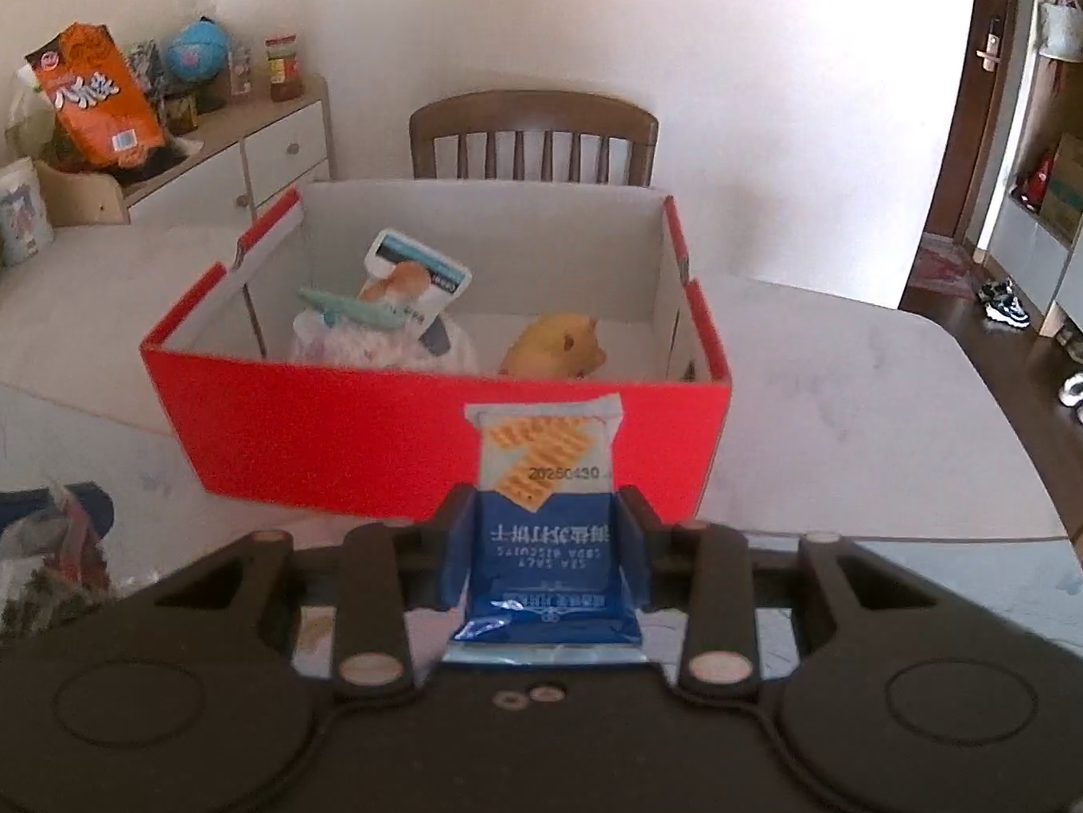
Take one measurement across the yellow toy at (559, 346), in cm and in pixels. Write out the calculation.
Physical span ≈ 5.8 cm
Edge pixels: (510, 346), (601, 346)
Apparent span = 601 − 510 = 91 px
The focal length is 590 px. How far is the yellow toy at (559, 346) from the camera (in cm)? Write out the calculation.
Distance from the camera = focal length × physical span / apparent span = 590 × 5.8 / 91 = 37.6 cm
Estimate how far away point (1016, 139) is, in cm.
198.7
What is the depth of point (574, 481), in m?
0.15
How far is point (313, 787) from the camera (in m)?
0.04
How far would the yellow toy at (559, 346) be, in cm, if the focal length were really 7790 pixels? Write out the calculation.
Distance from the camera = focal length × physical span / apparent span = 7790 × 5.8 / 91 = 496.5 cm
